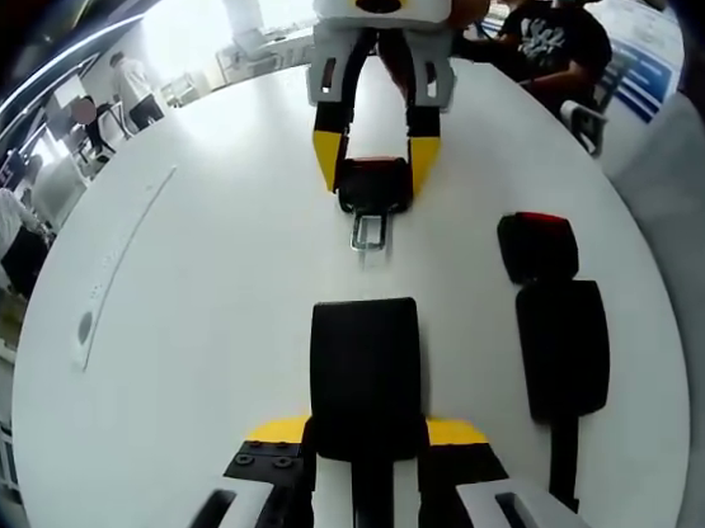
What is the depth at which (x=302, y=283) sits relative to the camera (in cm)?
16.6

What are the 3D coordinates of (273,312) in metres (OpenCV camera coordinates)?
(-0.048, 0.029, 0.157)

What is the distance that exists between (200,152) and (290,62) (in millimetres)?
2104

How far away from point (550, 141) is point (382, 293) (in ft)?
0.953

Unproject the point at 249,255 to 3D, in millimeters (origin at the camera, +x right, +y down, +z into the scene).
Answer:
(-75, -7, 185)

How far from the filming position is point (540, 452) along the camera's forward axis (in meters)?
0.089

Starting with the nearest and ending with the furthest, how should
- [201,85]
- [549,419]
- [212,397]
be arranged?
[549,419], [212,397], [201,85]

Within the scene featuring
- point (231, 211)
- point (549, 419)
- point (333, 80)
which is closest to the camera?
point (549, 419)

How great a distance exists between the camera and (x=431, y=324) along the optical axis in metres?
0.140

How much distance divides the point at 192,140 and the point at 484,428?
0.505 meters

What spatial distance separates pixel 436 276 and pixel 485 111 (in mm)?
272

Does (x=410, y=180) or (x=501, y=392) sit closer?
(x=501, y=392)

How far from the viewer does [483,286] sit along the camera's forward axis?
5.82 inches

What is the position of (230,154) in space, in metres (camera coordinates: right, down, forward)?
(-0.147, -0.135, 0.282)

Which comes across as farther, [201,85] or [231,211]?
[201,85]

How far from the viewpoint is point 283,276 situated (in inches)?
6.73

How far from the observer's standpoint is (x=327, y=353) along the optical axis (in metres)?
0.106

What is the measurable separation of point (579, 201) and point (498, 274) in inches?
5.53

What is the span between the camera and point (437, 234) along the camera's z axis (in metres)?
0.173

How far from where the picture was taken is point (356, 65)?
0.153m

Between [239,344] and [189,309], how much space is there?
0.184 ft

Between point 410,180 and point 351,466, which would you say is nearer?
point 351,466

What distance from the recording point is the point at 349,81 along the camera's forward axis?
0.158m
